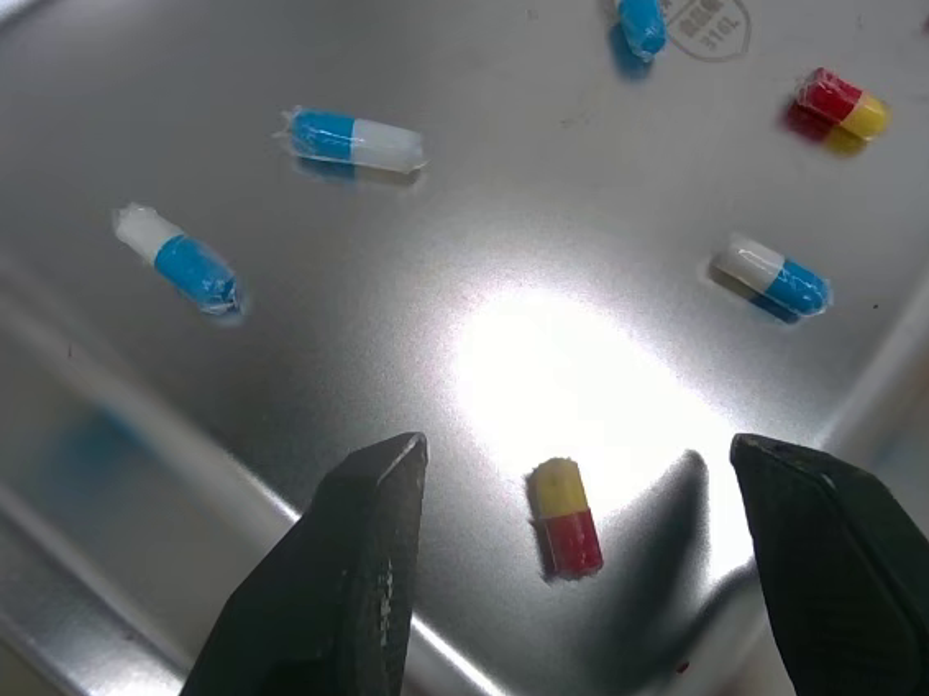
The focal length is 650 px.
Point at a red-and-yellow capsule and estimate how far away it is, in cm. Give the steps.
Location: (567, 517)
Endpoints: (549, 460), (582, 577)
Span in pixels = √((582 − 549)² + (577 − 460)²) = 122 px
True span ≈ 1.9 cm
Distance from the camera = focal length × true span / span in pixels = 650 × 1.9 / 122 = 10.1 cm
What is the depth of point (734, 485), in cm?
11.2
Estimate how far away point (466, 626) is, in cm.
10.0
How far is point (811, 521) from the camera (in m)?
0.08
